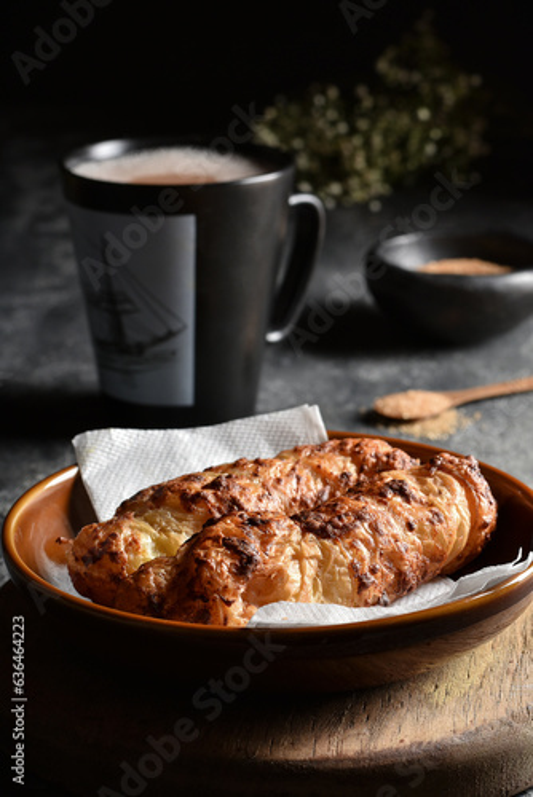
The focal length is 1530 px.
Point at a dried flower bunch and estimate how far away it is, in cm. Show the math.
Position in the image: (382, 123)
Opposite edges: (257, 141), (482, 88)
Size in pixels = √((482 - 257)² + (141 - 88)²) = 231 px
Actual size ≈ 14.2 cm
Distance = focal length × actual size / size in pixels = 1530 × 14.2 / 231 = 94.1 cm
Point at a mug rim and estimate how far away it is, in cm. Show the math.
Position in the image: (157, 142)
Opposite edges: (61, 160), (292, 161)
Size in pixels = √((292 - 61)² + (161 - 160)²) = 231 px
Actual size ≈ 9.1 cm
Distance = focal length × actual size / size in pixels = 1530 × 9.1 / 231 = 60.3 cm
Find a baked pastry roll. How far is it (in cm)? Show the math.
Position in the image: (326, 547)
Opposite edges: (115, 604), (495, 506)
Size in pixels = √((495 - 115)² + (604 - 506)²) = 392 px
Actual size ≈ 10.9 cm
Distance = focal length × actual size / size in pixels = 1530 × 10.9 / 392 = 42.5 cm
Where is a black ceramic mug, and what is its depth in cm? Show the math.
Position in the image: (189, 270)
Opposite edges: (182, 142), (192, 423)
Size in pixels = √((192 - 182)² + (423 - 142)²) = 281 px
Actual size ≈ 10.7 cm
Distance = focal length × actual size / size in pixels = 1530 × 10.7 / 281 = 58.3 cm
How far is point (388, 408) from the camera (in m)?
0.624
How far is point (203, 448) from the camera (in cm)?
49.8
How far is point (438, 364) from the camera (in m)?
0.682
